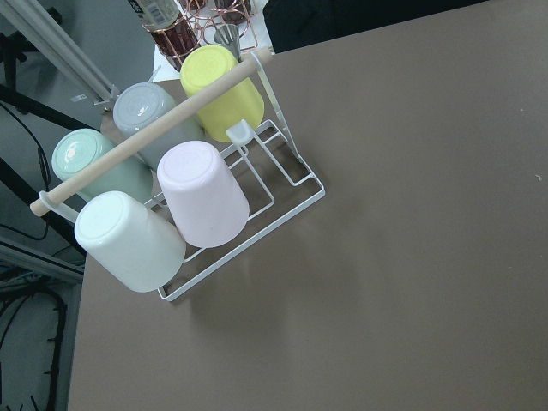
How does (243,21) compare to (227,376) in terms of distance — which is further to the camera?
(243,21)

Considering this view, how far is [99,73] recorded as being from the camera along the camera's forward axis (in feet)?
1.855

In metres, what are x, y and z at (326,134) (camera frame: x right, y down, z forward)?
(0.066, -0.090, 0.506)

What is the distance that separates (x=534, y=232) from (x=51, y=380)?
1.382 metres

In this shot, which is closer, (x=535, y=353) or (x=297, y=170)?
(x=535, y=353)

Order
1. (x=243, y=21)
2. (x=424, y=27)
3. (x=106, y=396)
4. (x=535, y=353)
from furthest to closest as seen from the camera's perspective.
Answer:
(x=243, y=21) → (x=424, y=27) → (x=106, y=396) → (x=535, y=353)

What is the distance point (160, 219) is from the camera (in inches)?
14.82

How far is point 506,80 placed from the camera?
0.472 metres

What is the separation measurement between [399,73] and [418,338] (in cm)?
32.6

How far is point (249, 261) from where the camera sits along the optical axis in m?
0.463

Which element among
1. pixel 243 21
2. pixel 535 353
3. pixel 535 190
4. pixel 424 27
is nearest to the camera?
pixel 535 353

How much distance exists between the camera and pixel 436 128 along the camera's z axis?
0.470m

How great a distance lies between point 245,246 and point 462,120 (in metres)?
0.293

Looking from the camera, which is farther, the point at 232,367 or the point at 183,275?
the point at 183,275

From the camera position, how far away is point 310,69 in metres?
0.554

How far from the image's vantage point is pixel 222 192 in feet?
1.147

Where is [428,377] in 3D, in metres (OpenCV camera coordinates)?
(0.144, 0.160, 0.371)

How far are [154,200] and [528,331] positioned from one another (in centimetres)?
42.0

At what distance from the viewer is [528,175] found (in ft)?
1.382

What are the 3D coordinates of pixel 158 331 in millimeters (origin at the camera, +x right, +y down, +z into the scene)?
(-132, 144, 456)

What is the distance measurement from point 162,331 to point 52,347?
1075 mm

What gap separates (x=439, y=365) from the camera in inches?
14.65

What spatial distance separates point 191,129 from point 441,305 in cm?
30.8
